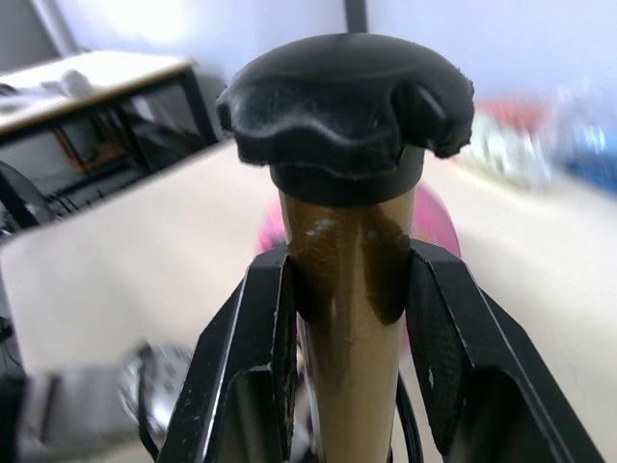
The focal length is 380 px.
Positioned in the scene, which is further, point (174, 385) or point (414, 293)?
point (174, 385)

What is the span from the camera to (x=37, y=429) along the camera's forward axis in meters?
0.236

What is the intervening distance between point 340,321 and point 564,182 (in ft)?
1.808

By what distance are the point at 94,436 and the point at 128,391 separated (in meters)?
0.035

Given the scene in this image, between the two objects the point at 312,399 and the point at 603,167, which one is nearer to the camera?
the point at 312,399

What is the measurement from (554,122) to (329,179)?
0.581 meters

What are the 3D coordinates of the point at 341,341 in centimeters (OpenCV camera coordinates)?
(0.8, 2.7, 9.1)

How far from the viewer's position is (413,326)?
83mm

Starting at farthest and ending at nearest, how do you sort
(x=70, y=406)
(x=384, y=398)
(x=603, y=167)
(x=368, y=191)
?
(x=603, y=167), (x=70, y=406), (x=384, y=398), (x=368, y=191)

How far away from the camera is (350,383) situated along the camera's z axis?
100 mm

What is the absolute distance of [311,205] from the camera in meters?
0.071

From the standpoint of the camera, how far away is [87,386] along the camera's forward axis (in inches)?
10.07

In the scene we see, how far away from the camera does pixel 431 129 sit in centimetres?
6.2

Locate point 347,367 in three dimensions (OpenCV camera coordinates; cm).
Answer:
(1.0, 3.6, 9.7)

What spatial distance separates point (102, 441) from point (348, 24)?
1.040 meters

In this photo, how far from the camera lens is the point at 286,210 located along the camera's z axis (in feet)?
0.253

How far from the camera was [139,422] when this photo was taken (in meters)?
0.240

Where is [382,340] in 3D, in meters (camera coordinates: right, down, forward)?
(0.018, 0.028, 0.093)

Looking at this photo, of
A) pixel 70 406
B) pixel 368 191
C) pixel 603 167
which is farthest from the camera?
pixel 603 167

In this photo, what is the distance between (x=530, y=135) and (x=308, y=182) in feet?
1.843

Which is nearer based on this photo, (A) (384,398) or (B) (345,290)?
(B) (345,290)

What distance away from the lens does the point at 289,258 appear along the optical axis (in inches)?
3.33

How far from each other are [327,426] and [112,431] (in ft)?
0.688
